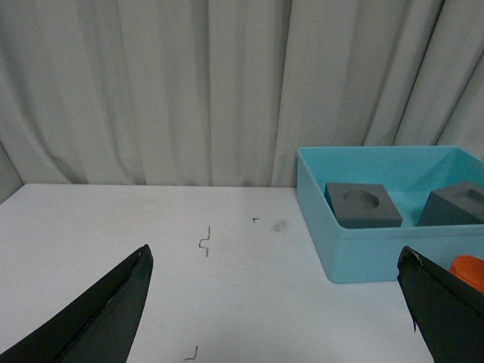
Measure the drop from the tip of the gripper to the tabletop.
About 256 millimeters
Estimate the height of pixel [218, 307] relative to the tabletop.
About 0 millimeters
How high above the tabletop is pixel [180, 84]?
About 207 millimeters
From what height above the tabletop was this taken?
About 328 millimeters
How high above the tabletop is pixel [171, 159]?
About 64 millimeters
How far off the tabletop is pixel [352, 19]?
About 304 millimeters
